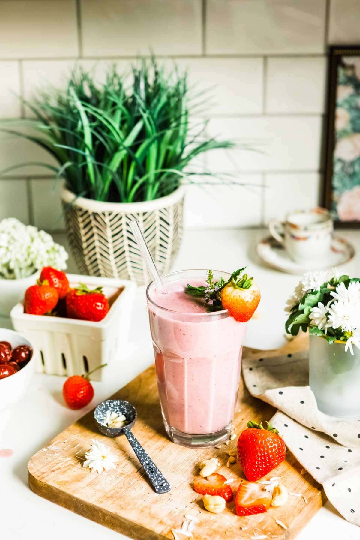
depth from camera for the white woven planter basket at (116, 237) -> 111cm
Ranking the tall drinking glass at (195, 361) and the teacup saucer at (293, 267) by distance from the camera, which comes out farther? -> the teacup saucer
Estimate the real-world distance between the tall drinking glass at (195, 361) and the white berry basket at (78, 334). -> 17cm
